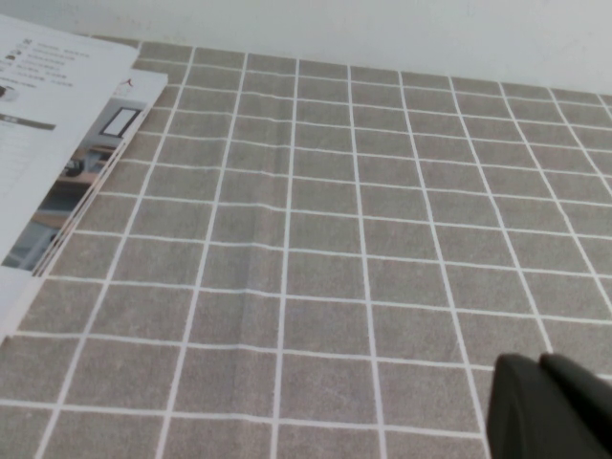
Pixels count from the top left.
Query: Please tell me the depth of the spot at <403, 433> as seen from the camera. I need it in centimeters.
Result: Approximately 27.0 cm
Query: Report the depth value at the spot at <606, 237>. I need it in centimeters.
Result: Approximately 40.1 cm
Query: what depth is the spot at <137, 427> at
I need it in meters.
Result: Approximately 0.257 m
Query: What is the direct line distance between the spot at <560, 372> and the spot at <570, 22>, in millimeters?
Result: Approximately 516 mm
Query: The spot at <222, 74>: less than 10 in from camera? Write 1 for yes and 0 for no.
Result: 0
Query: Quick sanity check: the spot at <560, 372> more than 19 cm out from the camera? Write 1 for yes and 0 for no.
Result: 0
